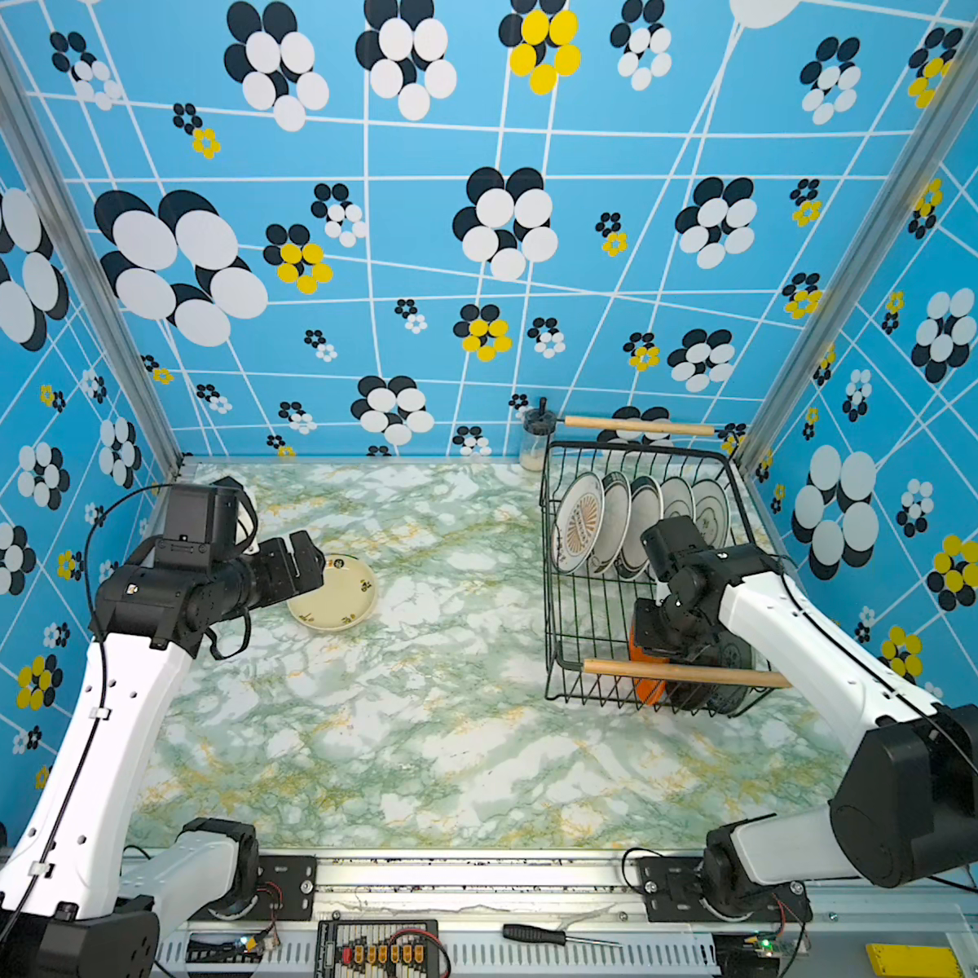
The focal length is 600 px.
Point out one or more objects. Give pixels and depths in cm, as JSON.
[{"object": "aluminium base rail", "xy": [666, 908], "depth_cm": 73.4}, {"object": "glass jar with black lid", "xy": [539, 421], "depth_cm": 115.3}]
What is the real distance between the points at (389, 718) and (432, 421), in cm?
58.3
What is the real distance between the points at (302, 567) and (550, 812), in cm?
48.6
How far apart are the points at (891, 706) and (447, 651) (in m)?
0.603
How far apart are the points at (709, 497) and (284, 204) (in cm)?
81.6
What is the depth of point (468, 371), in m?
1.111
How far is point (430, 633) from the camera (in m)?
0.985
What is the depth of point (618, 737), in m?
0.875
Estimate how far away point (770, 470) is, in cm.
121.2
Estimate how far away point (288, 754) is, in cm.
86.1
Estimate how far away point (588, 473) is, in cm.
106.2
